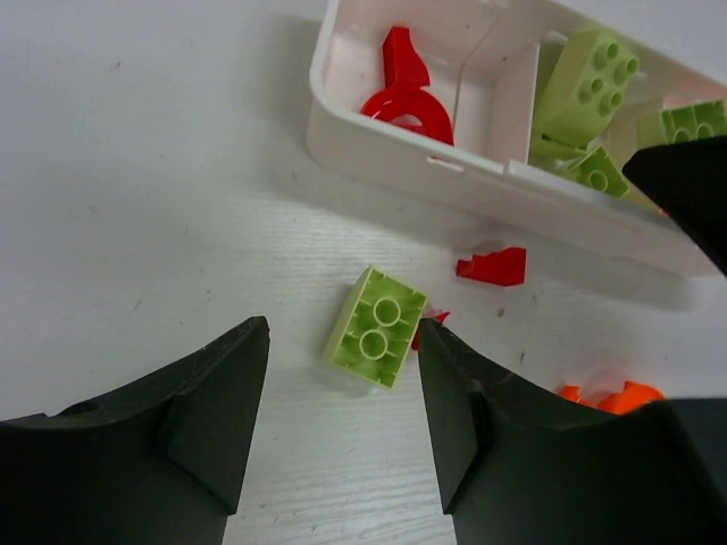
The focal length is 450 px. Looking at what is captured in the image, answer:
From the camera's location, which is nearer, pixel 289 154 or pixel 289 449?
pixel 289 449

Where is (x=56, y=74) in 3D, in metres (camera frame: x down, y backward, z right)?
(-0.089, -0.191, -0.135)

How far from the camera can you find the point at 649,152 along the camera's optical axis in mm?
180

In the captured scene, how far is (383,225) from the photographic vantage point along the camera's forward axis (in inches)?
9.03

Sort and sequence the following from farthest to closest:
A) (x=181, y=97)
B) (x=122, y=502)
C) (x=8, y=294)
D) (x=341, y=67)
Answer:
(x=341, y=67), (x=181, y=97), (x=8, y=294), (x=122, y=502)

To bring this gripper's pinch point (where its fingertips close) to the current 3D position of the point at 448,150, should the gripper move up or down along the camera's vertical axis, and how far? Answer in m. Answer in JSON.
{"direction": "up", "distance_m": 0.068}

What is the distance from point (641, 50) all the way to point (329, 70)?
15.9 cm

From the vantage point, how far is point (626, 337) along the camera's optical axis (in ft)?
0.885

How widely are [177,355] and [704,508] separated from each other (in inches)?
7.52

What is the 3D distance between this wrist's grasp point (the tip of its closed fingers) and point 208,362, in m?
0.057

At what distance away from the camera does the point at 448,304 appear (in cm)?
23.4

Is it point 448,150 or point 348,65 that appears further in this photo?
point 348,65

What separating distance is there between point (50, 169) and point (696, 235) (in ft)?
0.854

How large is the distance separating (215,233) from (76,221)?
0.183ft

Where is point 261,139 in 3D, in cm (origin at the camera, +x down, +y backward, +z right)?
(-6.8, -21.6, -5.1)

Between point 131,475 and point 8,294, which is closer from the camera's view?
point 131,475

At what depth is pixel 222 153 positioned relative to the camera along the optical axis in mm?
209

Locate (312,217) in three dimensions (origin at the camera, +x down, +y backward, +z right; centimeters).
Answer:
(-3.0, -21.8, -2.6)

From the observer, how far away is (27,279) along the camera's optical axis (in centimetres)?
17.7

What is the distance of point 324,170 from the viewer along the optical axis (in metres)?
0.224

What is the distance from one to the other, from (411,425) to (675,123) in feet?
0.702

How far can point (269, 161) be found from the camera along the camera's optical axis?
8.48 inches

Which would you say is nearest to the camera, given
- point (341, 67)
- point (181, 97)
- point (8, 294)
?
point (8, 294)

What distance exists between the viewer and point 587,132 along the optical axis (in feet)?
0.733

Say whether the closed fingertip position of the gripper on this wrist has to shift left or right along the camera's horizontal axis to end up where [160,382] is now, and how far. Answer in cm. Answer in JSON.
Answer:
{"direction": "left", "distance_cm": 3.6}

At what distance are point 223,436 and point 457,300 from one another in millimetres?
159

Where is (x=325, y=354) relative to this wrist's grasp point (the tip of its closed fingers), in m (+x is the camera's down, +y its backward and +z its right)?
(0.017, -0.047, -0.012)
